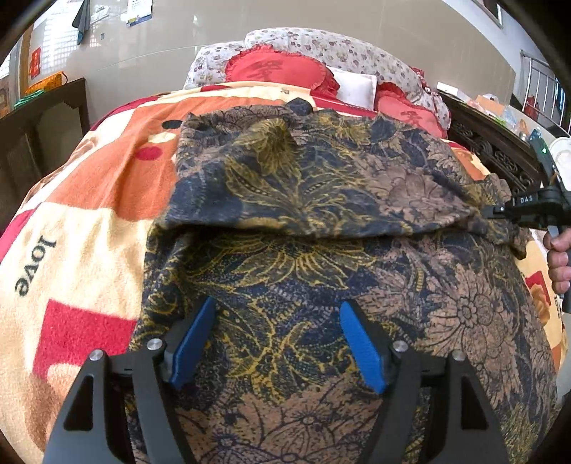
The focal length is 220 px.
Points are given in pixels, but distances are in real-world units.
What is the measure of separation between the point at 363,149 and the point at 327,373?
0.254m

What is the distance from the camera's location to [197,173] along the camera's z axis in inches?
5.45

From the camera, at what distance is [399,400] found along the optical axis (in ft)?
0.145

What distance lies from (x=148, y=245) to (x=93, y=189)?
109 millimetres

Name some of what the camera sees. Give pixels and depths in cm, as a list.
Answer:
- floral garment (321, 271): 13.3 cm
- blanket (89, 228): 12.1 cm

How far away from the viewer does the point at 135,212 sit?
14.8cm

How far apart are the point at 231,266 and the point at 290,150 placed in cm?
13.5

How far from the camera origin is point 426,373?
0.186ft

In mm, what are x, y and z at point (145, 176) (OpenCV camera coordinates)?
(-123, -62, 171)

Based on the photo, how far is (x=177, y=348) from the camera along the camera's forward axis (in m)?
0.069

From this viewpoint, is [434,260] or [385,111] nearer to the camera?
[434,260]

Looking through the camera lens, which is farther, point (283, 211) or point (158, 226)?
point (283, 211)

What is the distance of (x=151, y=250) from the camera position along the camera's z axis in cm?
11.4

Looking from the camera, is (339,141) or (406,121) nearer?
(339,141)

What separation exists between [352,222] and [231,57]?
92.7cm

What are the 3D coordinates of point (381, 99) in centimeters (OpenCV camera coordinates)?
(45.3, -61.8, 71.5)

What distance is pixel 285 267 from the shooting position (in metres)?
0.133

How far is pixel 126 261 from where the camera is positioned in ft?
0.383
